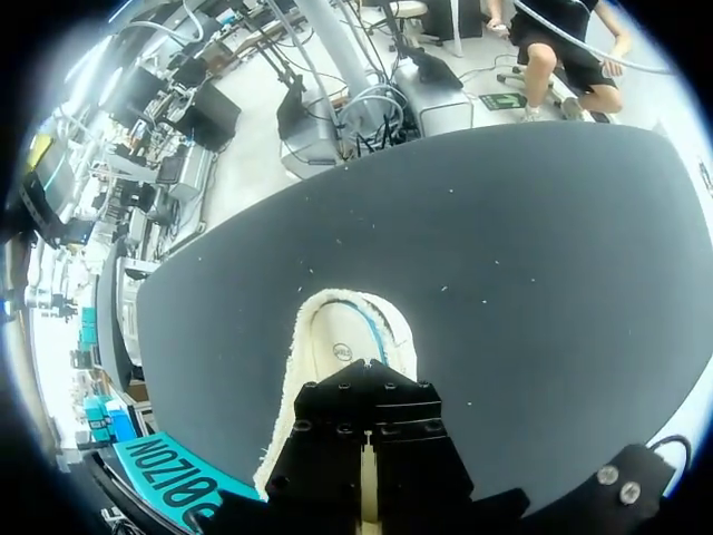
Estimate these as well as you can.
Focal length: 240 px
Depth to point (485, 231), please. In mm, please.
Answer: 159 mm from the camera.
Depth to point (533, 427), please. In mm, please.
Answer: 122 mm from the camera.
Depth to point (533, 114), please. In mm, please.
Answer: 703 mm from the camera.
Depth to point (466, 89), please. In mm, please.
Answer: 944 mm from the camera.
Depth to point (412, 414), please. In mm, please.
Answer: 71 mm from the camera.
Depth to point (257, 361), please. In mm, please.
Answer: 207 mm from the camera.
